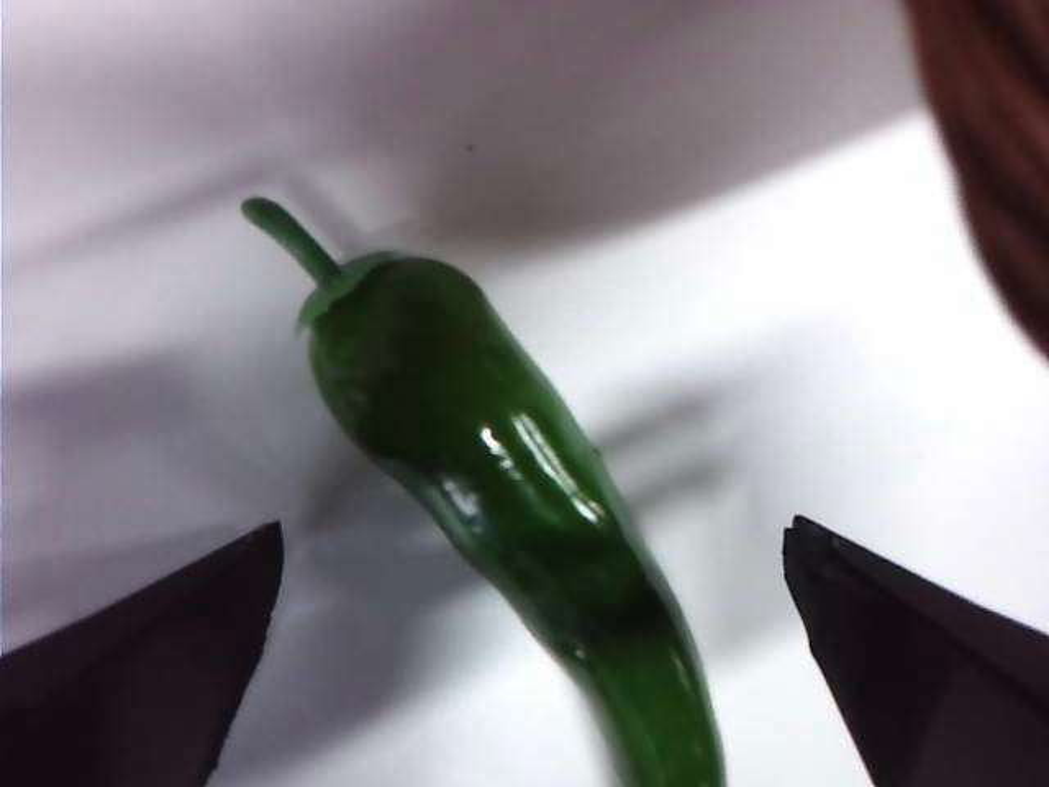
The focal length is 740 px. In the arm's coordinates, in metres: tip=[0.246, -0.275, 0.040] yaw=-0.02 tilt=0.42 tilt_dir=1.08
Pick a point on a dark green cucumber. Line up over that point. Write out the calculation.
Dark green cucumber: pixel (490, 477)
Spot straight below the gripper: (536, 545)
Error right in the image ≈ -0.009 m
Error up in the image ≈ 0.014 m
Image right, in the arm's axes = (cos(yaw), sin(yaw)) = (cos(-0.02), sin(-0.02)) = (1.000, -0.020)
Image up, in the arm's axes = (-sin(yaw), cos(yaw)) = (0.020, 1.000)
Move = error right × image right + error up × image up = -0.009 × (1.000, -0.020) + 0.014 × (0.020, 1.000) = (-0.009, 0.014) m
Goal = tip + move = (0.246, -0.275) + (-0.009, 0.014) = (0.237, -0.261) m
Length of the move = √((-0.009)² + 0.014²) = 0.017 m
Lined up before moving (within 0.02 m)? 0.017 < 0.02, so yes
